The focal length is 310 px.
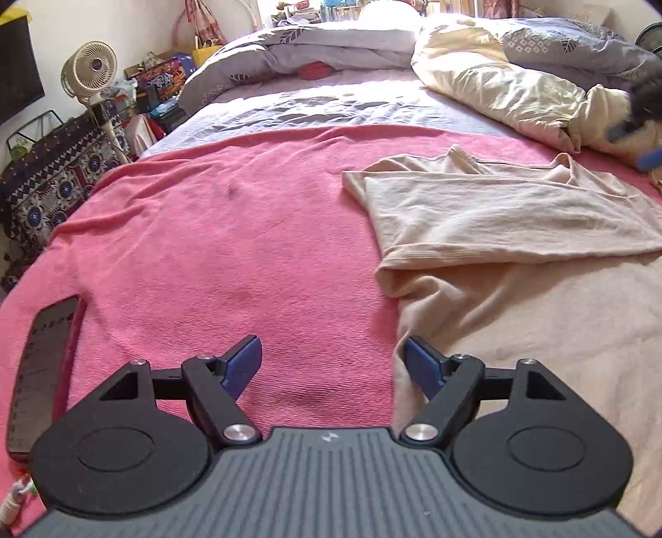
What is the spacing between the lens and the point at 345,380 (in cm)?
15.3

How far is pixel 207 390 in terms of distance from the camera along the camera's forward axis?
0.078 metres

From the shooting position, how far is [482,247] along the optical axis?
0.189 m

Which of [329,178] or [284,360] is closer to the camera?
[284,360]

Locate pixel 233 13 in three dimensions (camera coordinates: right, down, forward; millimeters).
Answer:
(-747, -1918, 1619)

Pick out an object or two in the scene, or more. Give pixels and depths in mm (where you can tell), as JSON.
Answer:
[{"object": "fan", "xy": [89, 70]}, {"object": "pale peach garment", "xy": [496, 231], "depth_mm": 206}, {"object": "grey quilt", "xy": [310, 45], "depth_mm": 760}, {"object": "dark phone", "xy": [41, 364]}, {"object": "pink blanket", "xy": [206, 231], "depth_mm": 273}]

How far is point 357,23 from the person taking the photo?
0.759 meters

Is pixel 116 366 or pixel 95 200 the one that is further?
pixel 95 200

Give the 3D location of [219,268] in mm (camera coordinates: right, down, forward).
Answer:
(-88, -1, 229)

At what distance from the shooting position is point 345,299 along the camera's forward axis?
19.3cm

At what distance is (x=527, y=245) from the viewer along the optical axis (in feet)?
0.647

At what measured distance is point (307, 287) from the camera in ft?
0.674

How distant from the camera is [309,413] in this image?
14.1 centimetres

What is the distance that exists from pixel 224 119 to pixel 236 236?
458mm

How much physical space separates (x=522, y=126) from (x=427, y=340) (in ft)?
1.364

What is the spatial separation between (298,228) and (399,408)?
0.168m

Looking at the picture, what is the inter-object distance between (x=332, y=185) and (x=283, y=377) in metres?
0.206

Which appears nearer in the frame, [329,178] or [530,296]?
[530,296]
